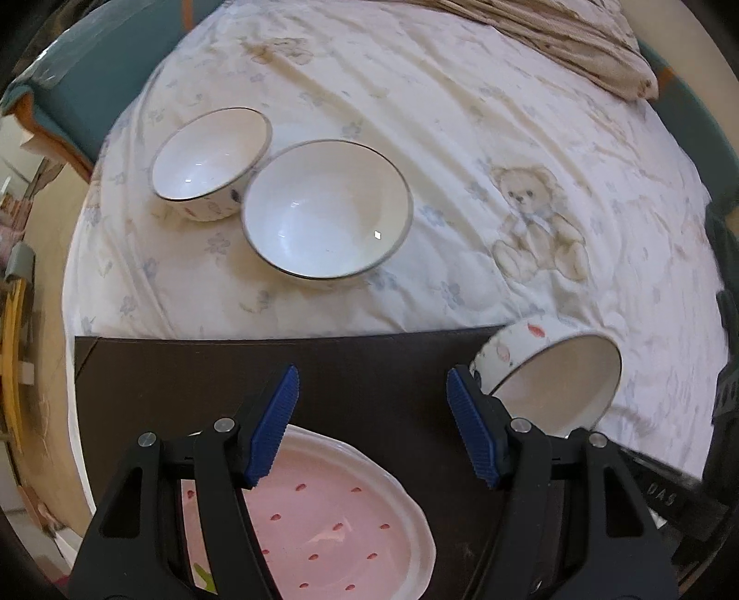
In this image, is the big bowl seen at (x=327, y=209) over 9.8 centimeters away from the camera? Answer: Yes.
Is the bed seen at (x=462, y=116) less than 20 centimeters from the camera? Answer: No.
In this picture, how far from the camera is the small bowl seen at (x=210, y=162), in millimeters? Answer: Roughly 230 millimeters from the viewpoint.
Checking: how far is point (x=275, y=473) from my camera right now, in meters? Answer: That's 0.154 meters.
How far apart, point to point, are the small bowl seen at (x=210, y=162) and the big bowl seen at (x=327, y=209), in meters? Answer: Looks like 0.139 meters.
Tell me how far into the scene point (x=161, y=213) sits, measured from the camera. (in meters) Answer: About 0.211 meters.
